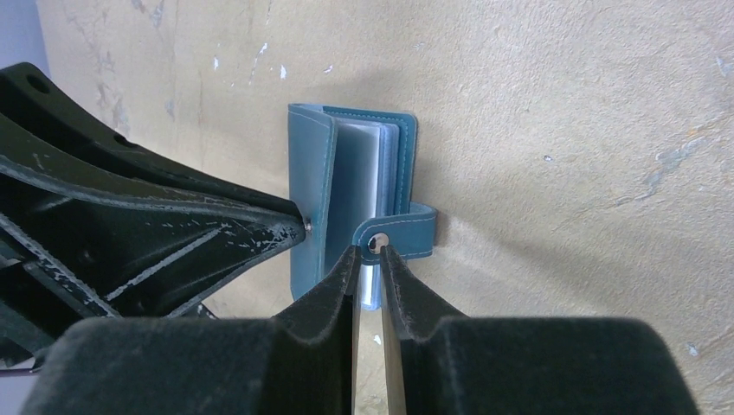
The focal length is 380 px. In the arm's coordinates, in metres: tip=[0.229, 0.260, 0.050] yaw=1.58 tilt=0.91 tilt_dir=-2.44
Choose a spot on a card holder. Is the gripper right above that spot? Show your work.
Card holder: at (406, 225)
Where the gripper would land: (425, 229)
Gap right in the image ≈ 0.004 m
Gap up in the image ≈ 0.008 m
Image right, in the arm's axes = (cos(yaw), sin(yaw)) = (cos(1.58), sin(1.58)) = (-0.009, 1.000)
Image up, in the arm's axes = (-sin(yaw), cos(yaw)) = (-1.000, -0.009)
Move = gap right × image right + gap up × image up = 0.004 × (-0.009, 1.000) + 0.008 × (-1.000, -0.009) = (-0.008, 0.004) m
Goal = tip + move = (0.229, 0.260) + (-0.008, 0.004) = (0.221, 0.264) m
Distance to move = √((-0.008)² + 0.004²) = 0.009 m
Lined up (within 0.02 m)? 0.009 < 0.02, so yes
